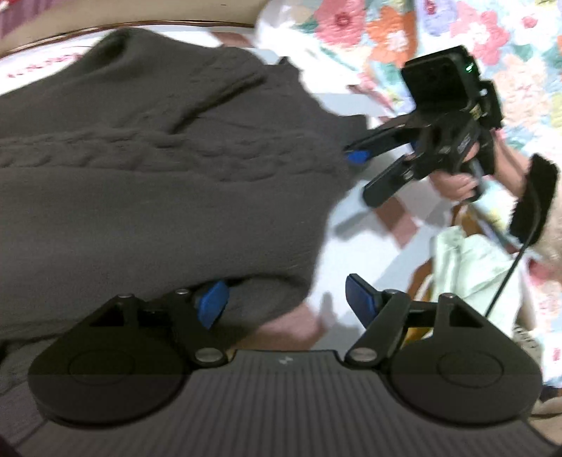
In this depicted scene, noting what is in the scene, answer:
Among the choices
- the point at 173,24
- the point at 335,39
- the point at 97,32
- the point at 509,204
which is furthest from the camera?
the point at 335,39

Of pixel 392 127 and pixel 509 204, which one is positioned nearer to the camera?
pixel 392 127

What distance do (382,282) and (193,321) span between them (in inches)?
8.66

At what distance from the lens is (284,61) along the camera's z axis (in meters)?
0.366

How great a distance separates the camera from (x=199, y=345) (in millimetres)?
68

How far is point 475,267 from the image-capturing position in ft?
0.900

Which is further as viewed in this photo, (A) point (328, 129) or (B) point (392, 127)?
(A) point (328, 129)

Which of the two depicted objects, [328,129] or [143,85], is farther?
[328,129]

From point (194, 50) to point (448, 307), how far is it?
339 mm

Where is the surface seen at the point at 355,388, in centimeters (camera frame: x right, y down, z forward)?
(1.6, 3.5, 4.9)

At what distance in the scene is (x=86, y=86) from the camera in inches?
6.76

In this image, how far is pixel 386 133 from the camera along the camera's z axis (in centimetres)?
26.0

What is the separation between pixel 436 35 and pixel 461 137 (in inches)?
18.47

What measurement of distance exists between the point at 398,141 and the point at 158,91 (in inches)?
10.20

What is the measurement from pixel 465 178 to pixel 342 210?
0.151 m

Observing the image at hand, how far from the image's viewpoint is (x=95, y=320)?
0.071m

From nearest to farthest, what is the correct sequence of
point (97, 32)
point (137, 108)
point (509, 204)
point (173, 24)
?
point (137, 108) < point (97, 32) < point (173, 24) < point (509, 204)

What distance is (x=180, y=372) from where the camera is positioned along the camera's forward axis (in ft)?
0.176

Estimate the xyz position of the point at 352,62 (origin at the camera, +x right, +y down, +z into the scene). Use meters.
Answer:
(0.165, -0.384, 0.512)

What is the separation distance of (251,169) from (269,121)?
0.087m

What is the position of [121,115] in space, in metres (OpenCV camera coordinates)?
(-0.139, -0.096, 0.183)

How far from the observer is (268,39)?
0.428m

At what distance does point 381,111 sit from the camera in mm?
495
